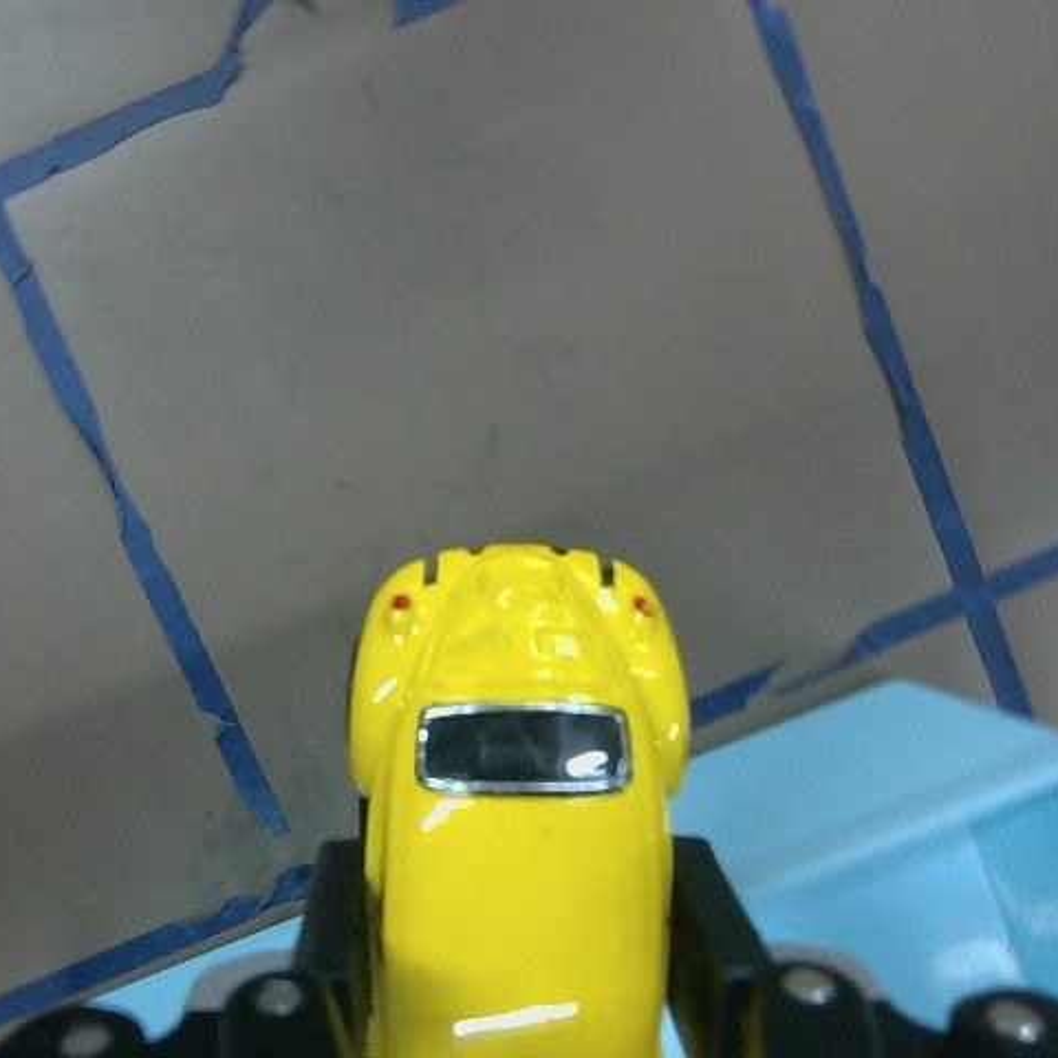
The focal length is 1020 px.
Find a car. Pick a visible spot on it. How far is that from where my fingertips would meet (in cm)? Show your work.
Where the fingertips would meet: at (514, 905), depth ≈ 16.0 cm
Car: at (523, 715), depth ≈ 12.4 cm
Forward = object depth - fingertip depth = 12.4 - 16.0 = -3.6 cm
Right of the fingertips ≈ -0.1 cm
Down from the fingertips ≈ -3.6 cm
Straight-line distance = √(forward² + right² + down²) = √((-3.6)² + (-0.1)² + (-3.6)²) = 5.1 cm
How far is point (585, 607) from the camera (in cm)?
13.7
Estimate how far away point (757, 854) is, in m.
0.248
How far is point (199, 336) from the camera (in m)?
0.313
